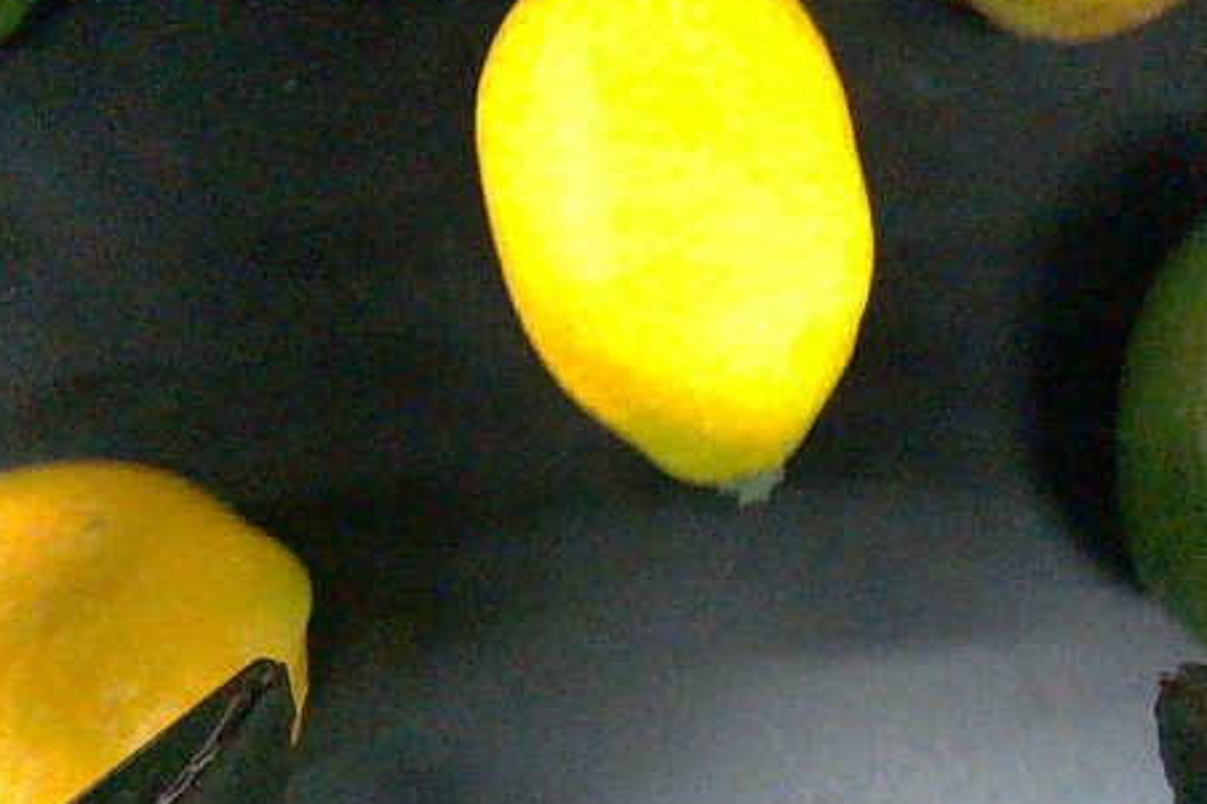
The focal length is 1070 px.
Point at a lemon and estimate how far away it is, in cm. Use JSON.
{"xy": [676, 201], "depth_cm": 13.2}
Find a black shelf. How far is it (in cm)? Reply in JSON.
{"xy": [578, 690], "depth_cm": 18.3}
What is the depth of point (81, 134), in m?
0.189
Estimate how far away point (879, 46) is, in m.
0.188
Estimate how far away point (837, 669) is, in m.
0.183
